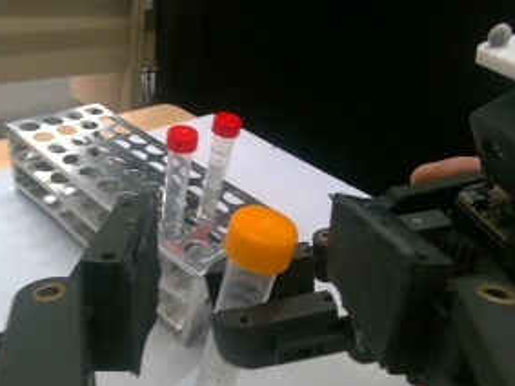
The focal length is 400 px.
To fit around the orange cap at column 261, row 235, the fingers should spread 0.02 m.
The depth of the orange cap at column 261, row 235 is 0.11 m.
